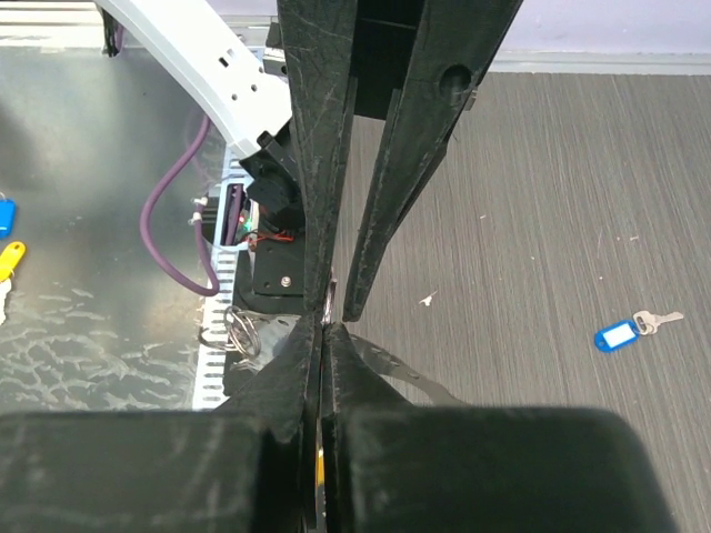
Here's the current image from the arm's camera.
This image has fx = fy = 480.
The depth of the surface at [411, 343] is 48.1 centimeters.
The depth of the surface at [424, 290] is 50.5 centimeters.
The depth of the surface at [522, 228] is 54.1 centimeters.
The depth of the surface at [397, 225] is 14.4 centimeters.
The depth of the surface at [522, 355] is 48.1 centimeters.
